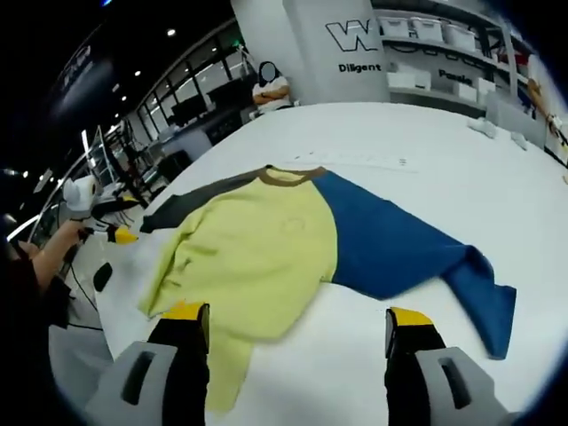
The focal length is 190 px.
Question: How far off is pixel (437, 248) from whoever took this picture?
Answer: ~6.4 inches.

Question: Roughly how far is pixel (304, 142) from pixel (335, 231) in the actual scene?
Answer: ~13.0 inches.

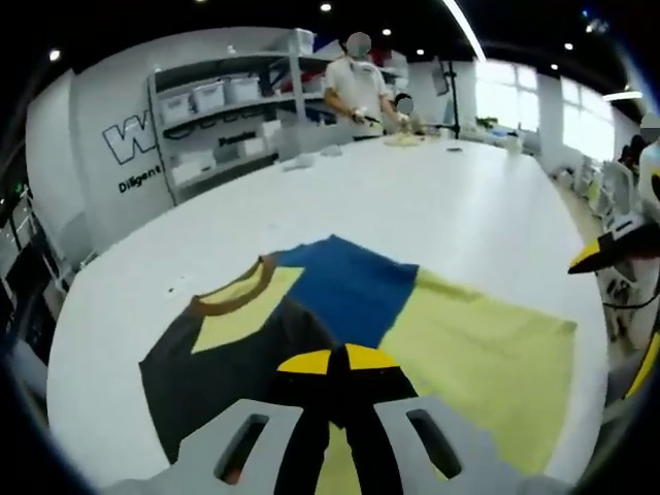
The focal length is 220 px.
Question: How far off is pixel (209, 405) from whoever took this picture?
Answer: ~5.2 inches.

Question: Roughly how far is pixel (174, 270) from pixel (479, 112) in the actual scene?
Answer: ~224.2 inches.

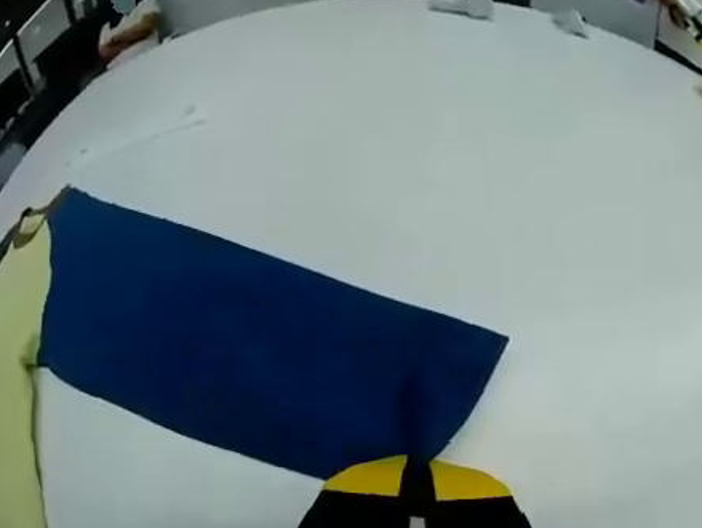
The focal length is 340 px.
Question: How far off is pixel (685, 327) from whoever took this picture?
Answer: ~5.0 inches.

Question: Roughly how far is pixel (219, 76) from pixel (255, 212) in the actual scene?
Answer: ~11.9 inches.

